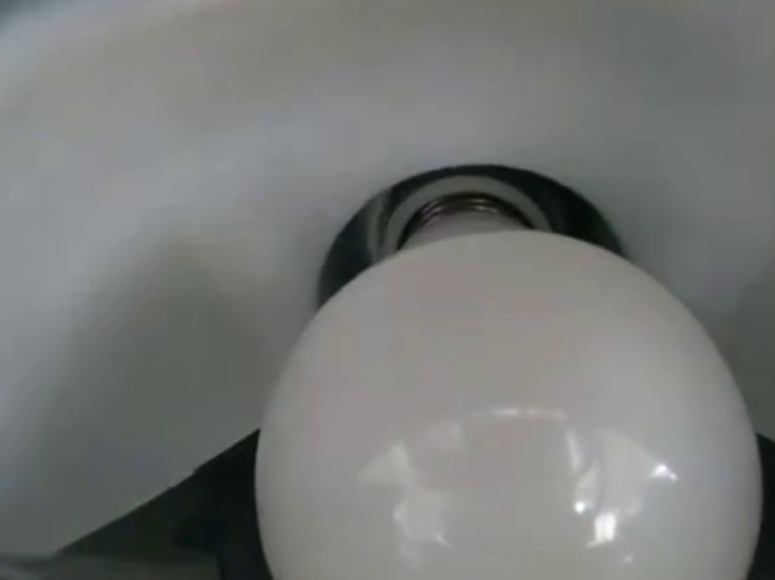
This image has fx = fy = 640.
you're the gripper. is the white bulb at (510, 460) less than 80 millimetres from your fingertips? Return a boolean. true
